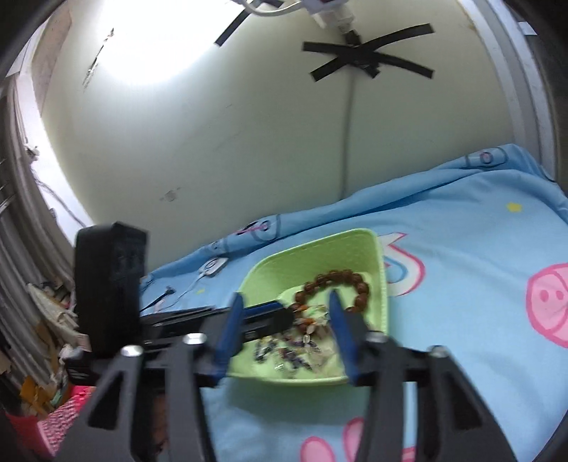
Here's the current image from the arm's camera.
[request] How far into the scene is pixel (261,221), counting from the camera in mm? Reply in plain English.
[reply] Somewhere near 438mm.
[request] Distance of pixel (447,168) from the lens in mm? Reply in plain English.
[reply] The camera is 260mm from pixel (447,168).
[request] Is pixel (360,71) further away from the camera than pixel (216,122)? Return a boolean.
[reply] false
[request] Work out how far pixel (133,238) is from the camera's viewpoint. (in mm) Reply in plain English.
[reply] 130mm from the camera.
